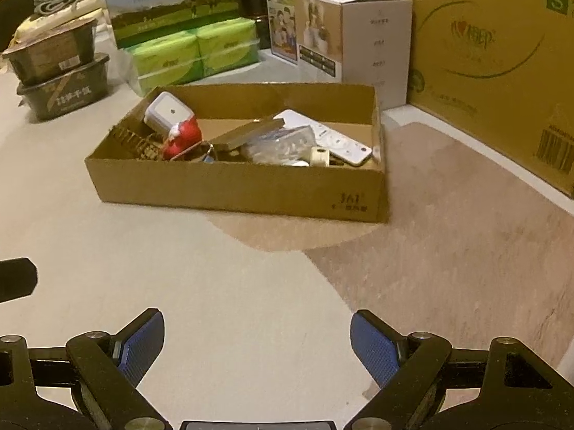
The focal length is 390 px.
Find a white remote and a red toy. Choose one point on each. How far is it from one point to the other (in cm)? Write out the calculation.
White remote: at (343, 146), depth ≈ 47.5 cm
Red toy: at (185, 135), depth ≈ 48.4 cm
Offset across the image ≈ 20.1 cm
Depth offset = 48.4 - 47.5 = 0.9 cm
Total distance = √(offset across the image² + depth offset²) = √(20.1² + 0.9²) = 20.1 cm
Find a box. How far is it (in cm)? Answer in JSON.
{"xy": [351, 32], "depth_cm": 46.6}
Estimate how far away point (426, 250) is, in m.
0.35
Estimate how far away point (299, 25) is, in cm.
55.2
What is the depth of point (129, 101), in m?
0.70
